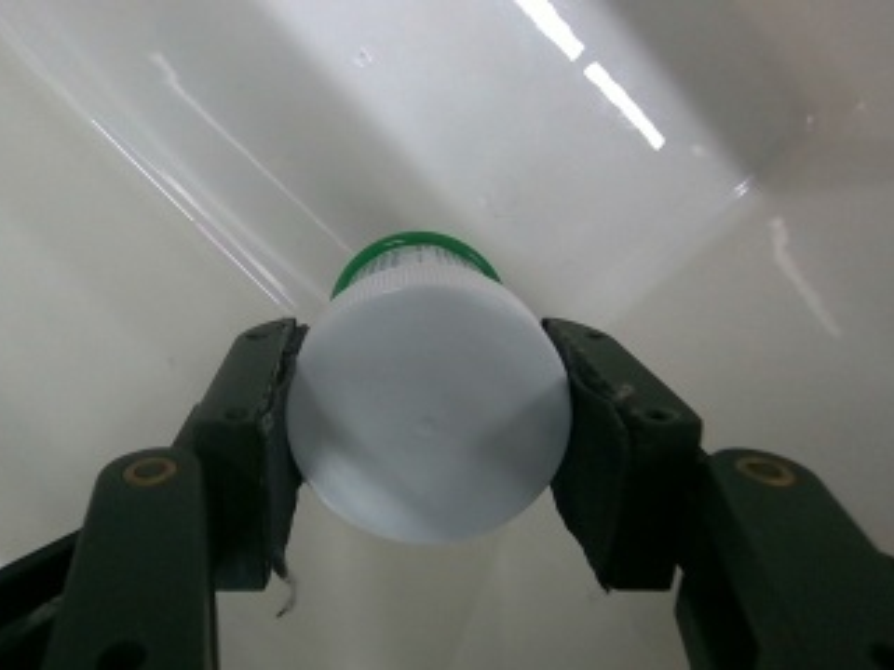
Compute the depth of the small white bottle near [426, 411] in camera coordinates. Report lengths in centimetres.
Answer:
8.6 centimetres
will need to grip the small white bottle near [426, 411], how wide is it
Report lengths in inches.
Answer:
1.6 inches
